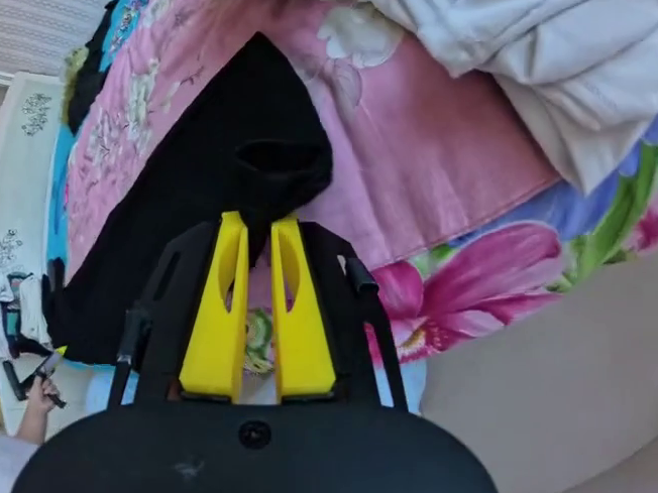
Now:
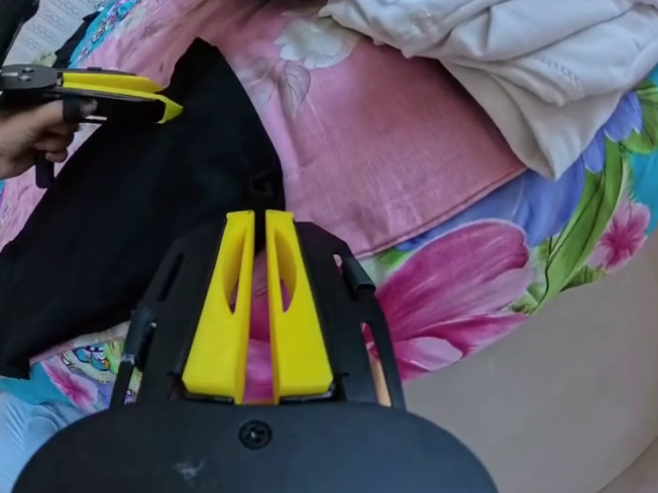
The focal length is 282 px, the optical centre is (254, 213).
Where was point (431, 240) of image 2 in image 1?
[475, 238]
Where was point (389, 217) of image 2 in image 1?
[441, 217]
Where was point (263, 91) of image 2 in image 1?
[317, 92]
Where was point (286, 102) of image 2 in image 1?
[340, 105]
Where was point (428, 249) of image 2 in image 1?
[473, 246]
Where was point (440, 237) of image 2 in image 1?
[483, 236]
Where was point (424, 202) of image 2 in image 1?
[472, 204]
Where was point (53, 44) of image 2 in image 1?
[82, 37]
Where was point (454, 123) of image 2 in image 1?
[500, 130]
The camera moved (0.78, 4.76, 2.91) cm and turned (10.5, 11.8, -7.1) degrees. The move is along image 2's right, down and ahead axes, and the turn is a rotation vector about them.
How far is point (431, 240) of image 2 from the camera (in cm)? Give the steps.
In image 1: (475, 238)
Lens distortion: too large to triangulate
Depth: about 14.5 cm
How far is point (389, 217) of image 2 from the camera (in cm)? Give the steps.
In image 1: (441, 217)
Lens distortion: too large to triangulate
Depth: about 15.8 cm
